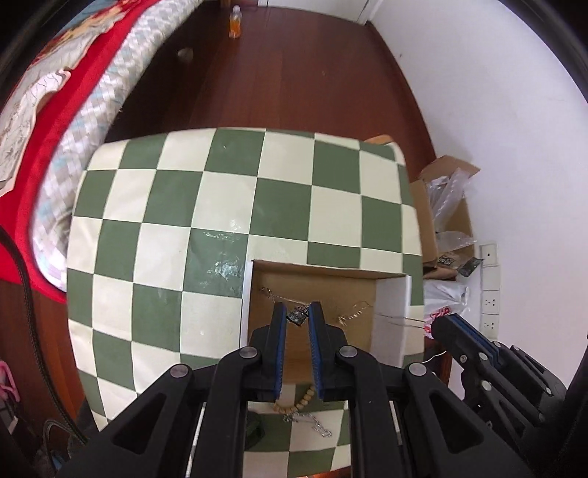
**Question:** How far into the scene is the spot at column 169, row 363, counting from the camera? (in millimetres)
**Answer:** 223 millimetres

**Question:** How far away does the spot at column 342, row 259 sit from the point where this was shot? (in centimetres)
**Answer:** 28.8 centimetres

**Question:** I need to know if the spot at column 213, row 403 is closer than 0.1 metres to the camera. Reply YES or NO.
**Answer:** YES

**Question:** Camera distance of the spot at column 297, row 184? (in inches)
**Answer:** 11.5 inches

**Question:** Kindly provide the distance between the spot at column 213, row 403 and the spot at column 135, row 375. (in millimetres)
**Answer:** 271 millimetres

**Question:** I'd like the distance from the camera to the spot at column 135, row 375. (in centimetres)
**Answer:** 20.7 centimetres

